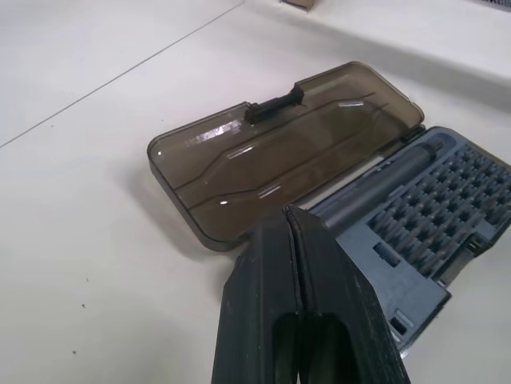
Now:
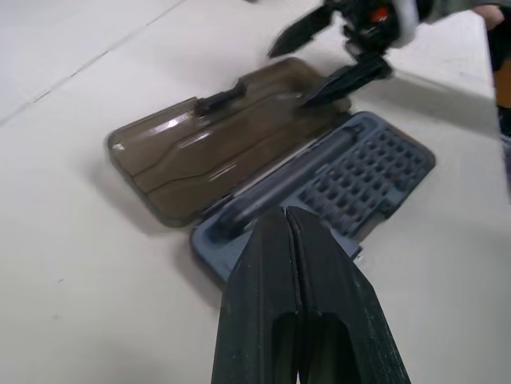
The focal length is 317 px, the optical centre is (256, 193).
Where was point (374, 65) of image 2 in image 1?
moved
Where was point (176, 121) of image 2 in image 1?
[225, 128]
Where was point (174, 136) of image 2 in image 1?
[222, 145]
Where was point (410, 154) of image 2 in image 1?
[502, 179]
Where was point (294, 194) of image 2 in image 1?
[363, 218]
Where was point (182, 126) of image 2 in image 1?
[231, 134]
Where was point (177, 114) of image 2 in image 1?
[226, 120]
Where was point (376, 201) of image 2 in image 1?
[464, 234]
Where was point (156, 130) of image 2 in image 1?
[202, 137]
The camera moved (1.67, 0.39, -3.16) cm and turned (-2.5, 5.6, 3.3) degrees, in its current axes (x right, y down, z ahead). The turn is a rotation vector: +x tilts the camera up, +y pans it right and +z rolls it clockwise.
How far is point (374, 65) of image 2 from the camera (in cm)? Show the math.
Match in image 1: it moved, so can't triangulate
Depth: about 26.2 cm
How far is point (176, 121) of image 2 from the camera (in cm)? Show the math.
Match in image 1: (225, 128)
Lens distortion: small
With the camera's turn undone = (225, 128) rotated by (2.5, -5.6, -3.3) degrees = (189, 115)
Shift in x = 189 - 176 = 13 px
Pixels from centre = 189 - 256 = -67 px
Depth = (focal length * move right - pixels from centre * move ahead) / shift = (317 * 1.67 - (-67) * (-3.16)) / 13 = (529.39 - 211.72) / 13 = 317.67 / 13 = 24.4 cm
